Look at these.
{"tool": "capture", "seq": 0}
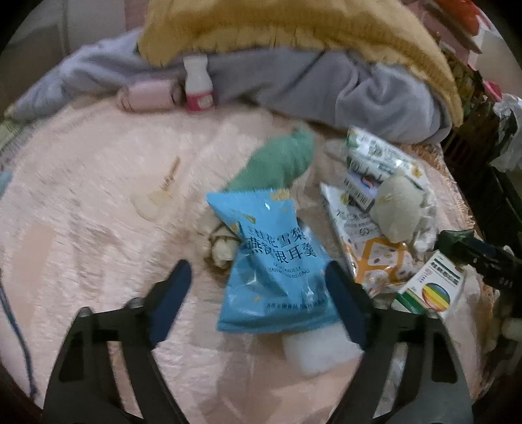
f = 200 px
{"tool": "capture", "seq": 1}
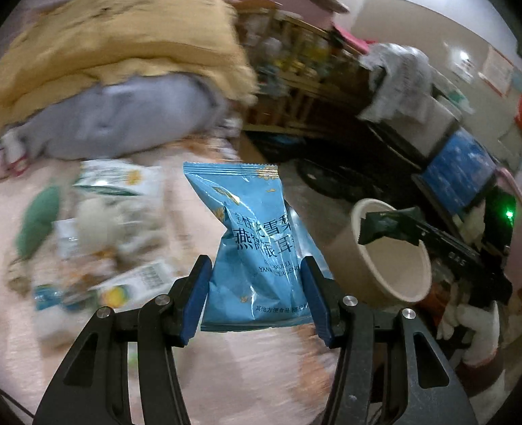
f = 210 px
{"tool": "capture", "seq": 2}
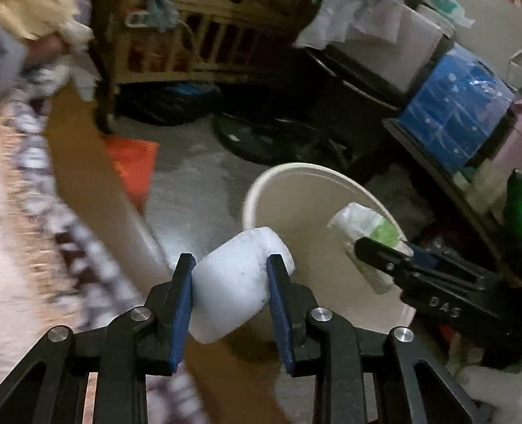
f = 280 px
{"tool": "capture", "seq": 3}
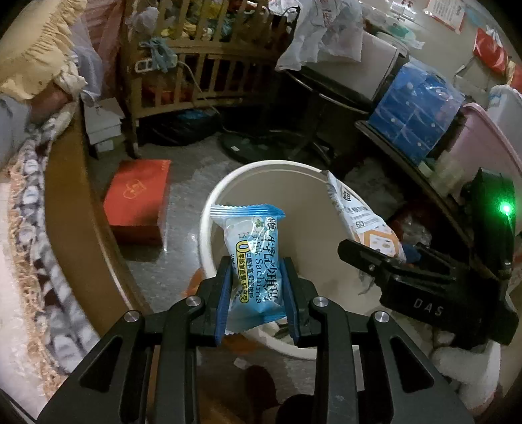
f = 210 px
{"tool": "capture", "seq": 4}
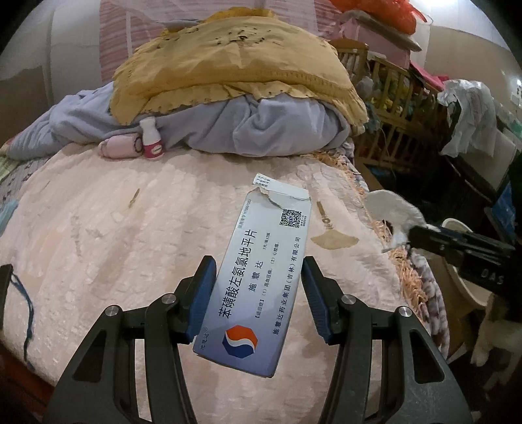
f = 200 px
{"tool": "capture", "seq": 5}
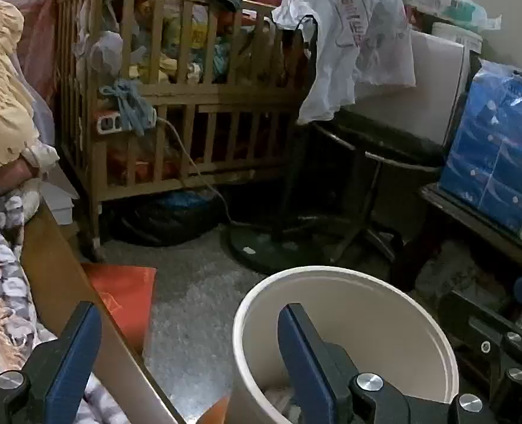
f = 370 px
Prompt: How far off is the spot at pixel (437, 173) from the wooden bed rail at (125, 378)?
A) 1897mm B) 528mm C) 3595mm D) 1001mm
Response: D) 1001mm

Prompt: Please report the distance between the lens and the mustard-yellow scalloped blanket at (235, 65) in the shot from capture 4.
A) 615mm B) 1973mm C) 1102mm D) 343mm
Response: D) 343mm

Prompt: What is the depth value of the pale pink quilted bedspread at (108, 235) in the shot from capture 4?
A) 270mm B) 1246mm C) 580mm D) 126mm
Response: A) 270mm

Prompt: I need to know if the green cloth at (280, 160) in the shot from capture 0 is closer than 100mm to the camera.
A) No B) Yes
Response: A) No

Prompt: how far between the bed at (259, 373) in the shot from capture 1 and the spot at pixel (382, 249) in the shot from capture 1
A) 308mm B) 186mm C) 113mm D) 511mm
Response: D) 511mm

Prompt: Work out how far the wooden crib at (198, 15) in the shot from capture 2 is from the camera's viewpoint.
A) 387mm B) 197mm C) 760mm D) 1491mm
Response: C) 760mm

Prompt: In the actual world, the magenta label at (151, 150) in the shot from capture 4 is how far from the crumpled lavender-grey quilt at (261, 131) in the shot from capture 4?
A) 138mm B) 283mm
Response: B) 283mm

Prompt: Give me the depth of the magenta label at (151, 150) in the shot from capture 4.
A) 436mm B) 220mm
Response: A) 436mm

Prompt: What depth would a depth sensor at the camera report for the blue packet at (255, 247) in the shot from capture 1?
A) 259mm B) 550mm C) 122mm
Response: C) 122mm

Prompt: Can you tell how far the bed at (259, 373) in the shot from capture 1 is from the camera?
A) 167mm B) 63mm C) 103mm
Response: A) 167mm

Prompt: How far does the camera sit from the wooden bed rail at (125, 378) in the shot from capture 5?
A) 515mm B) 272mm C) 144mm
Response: B) 272mm

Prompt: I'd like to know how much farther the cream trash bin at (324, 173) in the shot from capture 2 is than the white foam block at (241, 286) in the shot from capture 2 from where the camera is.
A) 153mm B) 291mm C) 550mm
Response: B) 291mm

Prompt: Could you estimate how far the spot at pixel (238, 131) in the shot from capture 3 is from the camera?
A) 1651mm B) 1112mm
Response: B) 1112mm

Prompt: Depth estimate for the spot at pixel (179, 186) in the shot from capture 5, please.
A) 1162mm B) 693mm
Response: A) 1162mm

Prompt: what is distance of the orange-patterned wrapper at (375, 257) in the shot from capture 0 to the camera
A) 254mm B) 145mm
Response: B) 145mm

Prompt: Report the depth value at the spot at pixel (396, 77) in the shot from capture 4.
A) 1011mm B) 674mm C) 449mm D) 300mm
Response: B) 674mm

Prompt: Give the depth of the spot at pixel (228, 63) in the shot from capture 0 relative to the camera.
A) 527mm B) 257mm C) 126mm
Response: B) 257mm

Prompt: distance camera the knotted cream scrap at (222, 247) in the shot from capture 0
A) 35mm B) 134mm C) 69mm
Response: B) 134mm

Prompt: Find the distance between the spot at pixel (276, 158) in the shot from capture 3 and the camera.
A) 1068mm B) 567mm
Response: A) 1068mm

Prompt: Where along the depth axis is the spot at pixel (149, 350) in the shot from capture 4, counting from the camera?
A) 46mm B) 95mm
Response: A) 46mm

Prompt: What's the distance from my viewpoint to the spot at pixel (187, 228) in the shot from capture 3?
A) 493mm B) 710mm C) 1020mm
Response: B) 710mm

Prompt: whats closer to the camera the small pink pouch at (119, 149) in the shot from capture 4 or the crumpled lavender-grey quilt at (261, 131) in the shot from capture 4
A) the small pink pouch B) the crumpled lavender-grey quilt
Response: B) the crumpled lavender-grey quilt

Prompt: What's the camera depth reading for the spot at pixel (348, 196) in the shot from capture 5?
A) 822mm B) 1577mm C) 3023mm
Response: B) 1577mm

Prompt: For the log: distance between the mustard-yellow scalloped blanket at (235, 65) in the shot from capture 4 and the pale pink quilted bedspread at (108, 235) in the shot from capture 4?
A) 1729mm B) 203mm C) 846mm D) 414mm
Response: D) 414mm

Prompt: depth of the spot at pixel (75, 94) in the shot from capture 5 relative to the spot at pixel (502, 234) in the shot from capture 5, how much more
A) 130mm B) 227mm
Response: B) 227mm

